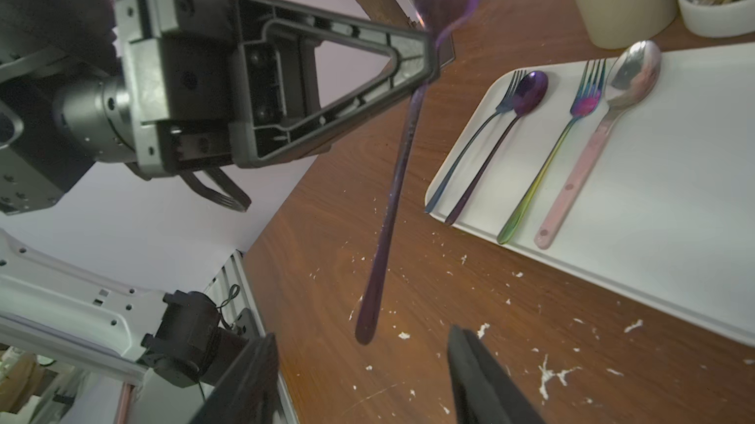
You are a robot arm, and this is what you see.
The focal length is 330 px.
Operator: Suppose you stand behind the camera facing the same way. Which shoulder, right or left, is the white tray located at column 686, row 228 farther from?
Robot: left
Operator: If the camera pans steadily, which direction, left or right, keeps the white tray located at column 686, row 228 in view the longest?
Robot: right
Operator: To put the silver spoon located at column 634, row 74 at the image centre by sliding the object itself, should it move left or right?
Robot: left
